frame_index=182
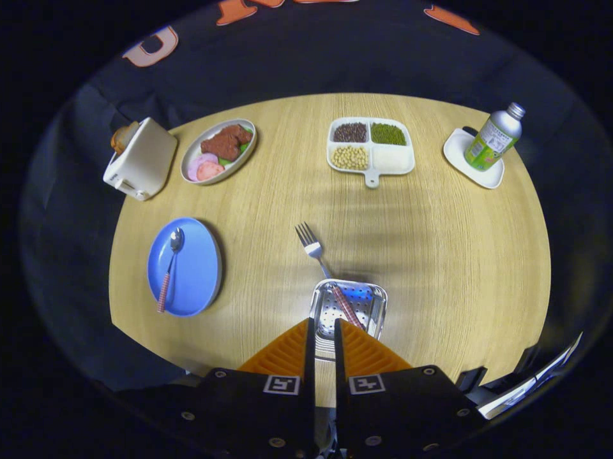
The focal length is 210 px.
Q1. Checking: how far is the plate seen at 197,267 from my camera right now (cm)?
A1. Approx. 34.0 cm

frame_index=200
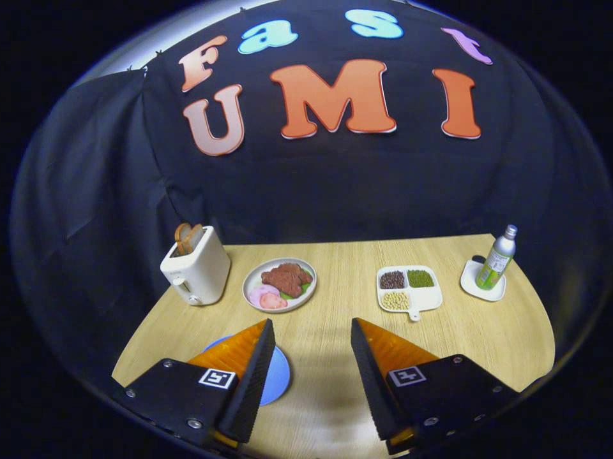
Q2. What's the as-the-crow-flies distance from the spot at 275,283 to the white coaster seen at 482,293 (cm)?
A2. Approx. 53.0 cm

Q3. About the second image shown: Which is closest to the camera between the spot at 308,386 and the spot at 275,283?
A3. The spot at 308,386

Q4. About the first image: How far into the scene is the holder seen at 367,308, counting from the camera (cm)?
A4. Approx. 24.9 cm

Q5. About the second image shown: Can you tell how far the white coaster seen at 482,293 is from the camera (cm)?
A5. Approx. 33.7 cm

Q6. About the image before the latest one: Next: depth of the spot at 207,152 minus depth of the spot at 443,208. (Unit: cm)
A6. Approx. 13.7 cm

